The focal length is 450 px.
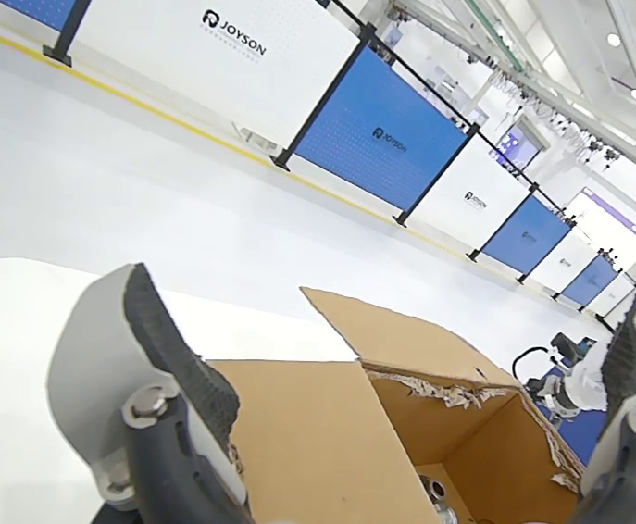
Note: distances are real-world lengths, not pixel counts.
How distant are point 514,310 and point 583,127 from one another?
221.53 inches

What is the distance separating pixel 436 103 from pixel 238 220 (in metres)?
2.145

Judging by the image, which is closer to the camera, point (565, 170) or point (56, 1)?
point (56, 1)

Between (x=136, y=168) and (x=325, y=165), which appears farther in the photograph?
(x=325, y=165)

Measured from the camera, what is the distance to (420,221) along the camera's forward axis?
14.187 feet

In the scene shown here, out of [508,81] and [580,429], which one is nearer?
[580,429]

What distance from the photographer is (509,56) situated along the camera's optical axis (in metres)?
8.166

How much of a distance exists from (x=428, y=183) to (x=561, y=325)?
2870 millimetres

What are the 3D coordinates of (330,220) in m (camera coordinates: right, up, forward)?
(0.092, 0.282, 3.106)

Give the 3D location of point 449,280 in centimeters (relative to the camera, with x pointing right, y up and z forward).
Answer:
(113.2, -16.3, 373.7)

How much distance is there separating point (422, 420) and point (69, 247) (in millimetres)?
1371

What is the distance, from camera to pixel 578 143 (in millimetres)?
7992

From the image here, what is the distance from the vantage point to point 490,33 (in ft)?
26.790

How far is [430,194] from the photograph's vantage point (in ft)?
13.582

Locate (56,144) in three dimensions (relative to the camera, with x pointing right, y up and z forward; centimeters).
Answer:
(-98.8, 44.6, 188.2)

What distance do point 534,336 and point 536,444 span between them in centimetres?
401.4

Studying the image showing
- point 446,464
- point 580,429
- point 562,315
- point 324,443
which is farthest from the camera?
point 562,315

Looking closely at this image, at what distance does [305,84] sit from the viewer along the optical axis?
3055 millimetres

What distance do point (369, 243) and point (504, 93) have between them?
6846 mm

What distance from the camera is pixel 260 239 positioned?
2293mm

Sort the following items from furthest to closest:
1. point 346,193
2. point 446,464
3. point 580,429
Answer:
point 346,193 > point 580,429 > point 446,464

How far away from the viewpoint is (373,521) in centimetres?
23.2

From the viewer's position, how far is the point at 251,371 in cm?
28.2
